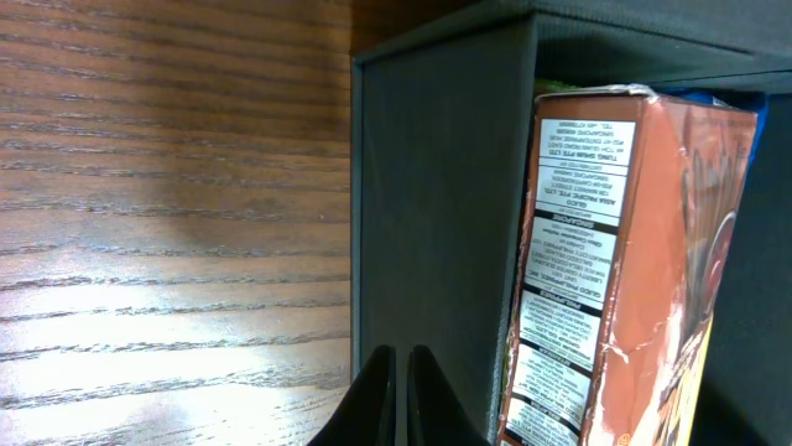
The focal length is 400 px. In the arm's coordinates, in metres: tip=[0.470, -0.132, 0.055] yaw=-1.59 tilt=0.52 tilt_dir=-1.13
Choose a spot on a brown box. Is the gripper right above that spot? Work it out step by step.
Brown box: pixel (639, 154)
Spot straight below the gripper: (318, 277)
Gap right in the picture ~ 0.033 m
Gap up in the picture ~ 0.051 m
Picture right, in the arm's axes = (cos(yaw), sin(yaw)) = (cos(-1.59), sin(-1.59)) = (-0.019, -1.000)
Picture up, in the arm's axes = (-sin(yaw), cos(yaw)) = (1.000, -0.019)
Move = gap right * picture right + gap up * picture up = 0.033 * (-0.019, -1.000) + 0.051 * (1.000, -0.019) = (0.050, -0.034) m
Target = tip + move = (0.470, -0.132) + (0.050, -0.034) = (0.520, -0.166) m
Distance to move = sqrt(0.050**2 + (-0.034)**2) = 0.060 m
Lined up (within 0.02 m)? 0.060 >= 0.02, so no
